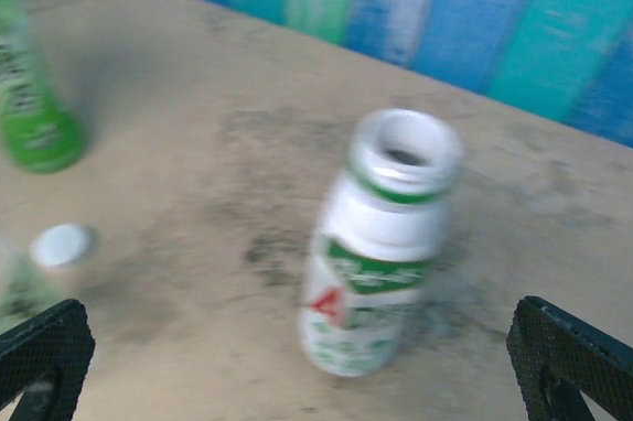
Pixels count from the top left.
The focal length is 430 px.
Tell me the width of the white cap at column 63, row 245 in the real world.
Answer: 48 millimeters
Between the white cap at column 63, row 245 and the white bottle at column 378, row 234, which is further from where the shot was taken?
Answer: the white cap
